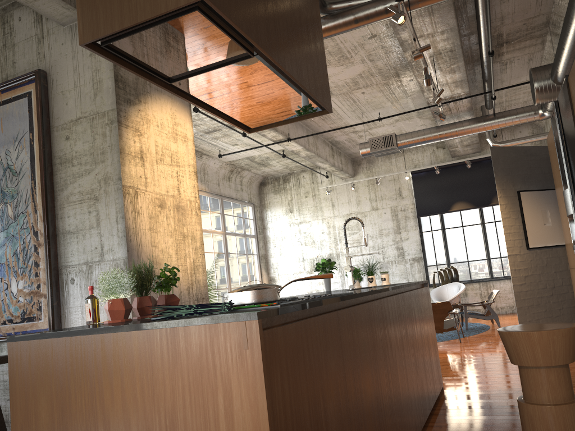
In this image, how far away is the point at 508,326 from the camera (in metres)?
2.92

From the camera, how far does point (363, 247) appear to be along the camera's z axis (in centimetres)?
1568

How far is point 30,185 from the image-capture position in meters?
5.83

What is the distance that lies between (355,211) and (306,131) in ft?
14.3

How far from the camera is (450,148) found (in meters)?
13.6

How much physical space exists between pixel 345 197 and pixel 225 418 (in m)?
14.5

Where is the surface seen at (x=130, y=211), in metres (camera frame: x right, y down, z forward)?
(-1.71, -0.21, 5.43)

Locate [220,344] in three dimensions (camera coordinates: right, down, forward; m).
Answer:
(-0.24, 0.40, 1.77)

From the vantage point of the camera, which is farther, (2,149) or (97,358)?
(2,149)

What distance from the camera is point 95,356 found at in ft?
6.55

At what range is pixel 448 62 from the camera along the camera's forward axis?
26.3ft

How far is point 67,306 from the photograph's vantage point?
18.3ft

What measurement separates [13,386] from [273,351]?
4.02ft

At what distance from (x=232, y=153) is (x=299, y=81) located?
29.1 ft

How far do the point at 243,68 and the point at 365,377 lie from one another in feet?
6.03

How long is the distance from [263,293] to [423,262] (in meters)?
13.4

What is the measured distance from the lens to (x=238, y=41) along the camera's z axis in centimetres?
237

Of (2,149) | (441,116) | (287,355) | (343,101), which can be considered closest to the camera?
(287,355)

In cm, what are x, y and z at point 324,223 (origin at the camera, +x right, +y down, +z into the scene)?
(120, -28, 1625)

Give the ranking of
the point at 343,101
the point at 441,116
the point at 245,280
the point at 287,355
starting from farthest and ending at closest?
the point at 245,280
the point at 343,101
the point at 441,116
the point at 287,355

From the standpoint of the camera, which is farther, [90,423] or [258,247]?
[258,247]

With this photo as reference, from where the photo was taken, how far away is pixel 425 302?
5308 millimetres
